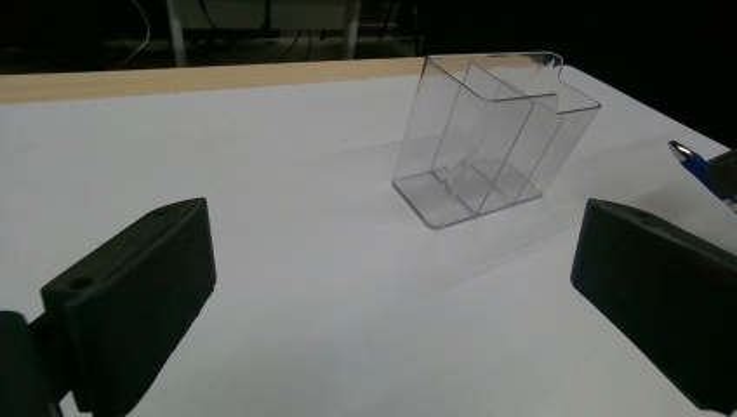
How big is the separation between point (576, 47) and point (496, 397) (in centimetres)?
101.1

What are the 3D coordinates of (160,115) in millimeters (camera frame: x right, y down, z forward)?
(-175, -78, 315)

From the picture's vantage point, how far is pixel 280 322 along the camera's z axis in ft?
0.65

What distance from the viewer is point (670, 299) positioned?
2.76 inches

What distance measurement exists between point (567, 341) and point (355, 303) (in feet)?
0.41

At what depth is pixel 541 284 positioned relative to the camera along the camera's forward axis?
249mm

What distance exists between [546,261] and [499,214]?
0.05 metres

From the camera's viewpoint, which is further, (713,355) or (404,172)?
(404,172)

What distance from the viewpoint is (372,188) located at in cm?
29.3

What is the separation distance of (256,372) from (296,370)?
0.02 m

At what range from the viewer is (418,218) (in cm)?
27.6

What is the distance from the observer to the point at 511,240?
0.28 m

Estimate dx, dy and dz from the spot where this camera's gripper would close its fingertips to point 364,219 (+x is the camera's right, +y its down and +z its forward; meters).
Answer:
(-0.013, 0.000, 0.152)

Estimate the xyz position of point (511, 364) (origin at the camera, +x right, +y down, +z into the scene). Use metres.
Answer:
(0.077, 0.084, 0.202)

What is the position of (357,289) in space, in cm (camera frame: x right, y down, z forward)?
(-0.7, 4.7, 22.1)

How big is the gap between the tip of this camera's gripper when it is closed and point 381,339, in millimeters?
106

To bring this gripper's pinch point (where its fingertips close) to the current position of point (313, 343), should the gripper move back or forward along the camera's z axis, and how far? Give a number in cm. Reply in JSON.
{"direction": "forward", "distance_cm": 7.9}

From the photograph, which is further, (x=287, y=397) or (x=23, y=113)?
(x=23, y=113)

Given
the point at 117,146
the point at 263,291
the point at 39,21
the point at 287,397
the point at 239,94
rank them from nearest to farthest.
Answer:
the point at 287,397 → the point at 263,291 → the point at 117,146 → the point at 239,94 → the point at 39,21

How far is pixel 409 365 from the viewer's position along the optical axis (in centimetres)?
19.2

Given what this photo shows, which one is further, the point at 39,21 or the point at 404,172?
the point at 39,21

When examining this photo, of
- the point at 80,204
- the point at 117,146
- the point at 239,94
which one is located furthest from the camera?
the point at 239,94

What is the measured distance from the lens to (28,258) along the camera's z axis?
19.9cm

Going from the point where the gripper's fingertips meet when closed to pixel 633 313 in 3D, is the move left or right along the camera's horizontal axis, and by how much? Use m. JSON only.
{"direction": "right", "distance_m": 0.045}

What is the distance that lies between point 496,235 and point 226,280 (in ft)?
0.61

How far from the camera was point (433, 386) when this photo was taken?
0.19 m

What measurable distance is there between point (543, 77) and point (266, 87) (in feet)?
0.84
